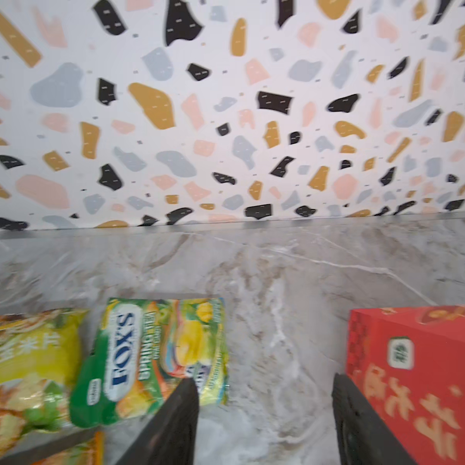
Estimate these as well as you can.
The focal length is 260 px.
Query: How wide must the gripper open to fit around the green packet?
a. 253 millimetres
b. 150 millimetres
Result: b
